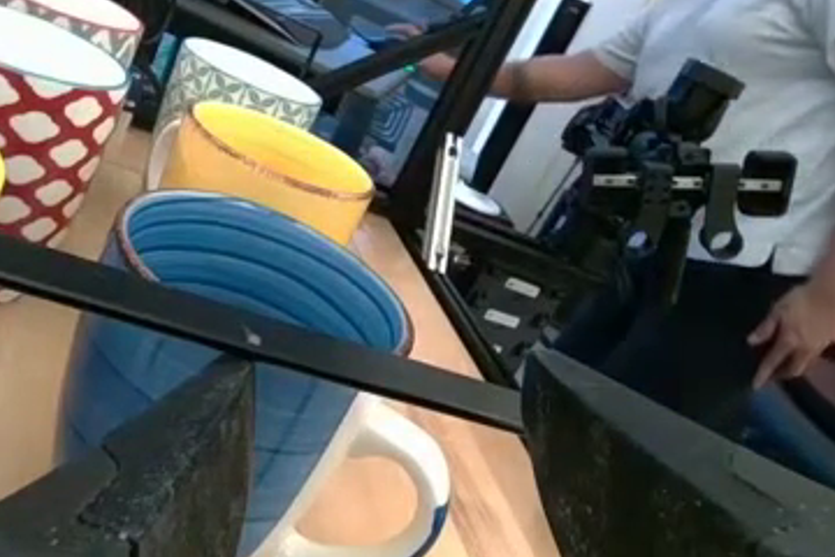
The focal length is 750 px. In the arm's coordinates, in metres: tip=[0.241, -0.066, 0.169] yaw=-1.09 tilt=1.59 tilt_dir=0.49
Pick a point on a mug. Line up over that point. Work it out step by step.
Mug: pixel (205, 242)
Where the gripper would land: (386, 378)
Gap right in the picture ≈ -0.033 m
Gap up in the picture ≈ 0.128 m
Picture right, in the arm's axes = (cos(yaw), sin(yaw)) = (cos(-1.09), sin(-1.09)) = (0.462, -0.887)
Picture up, in the arm's axes = (-sin(yaw), cos(yaw)) = (0.887, 0.462)
Move = gap right * picture right + gap up * picture up = -0.033 * (0.462, -0.887) + 0.128 * (0.887, 0.462) = (0.098, 0.088) m
Goal = tip + move = (0.241, -0.066) + (0.098, 0.088) = (0.339, 0.022) m
Distance to move = sqrt(0.098^2 + 0.088^2) = 0.132 m
Lined up to begin with (within 0.02 m)? 0.132 >= 0.02, so no
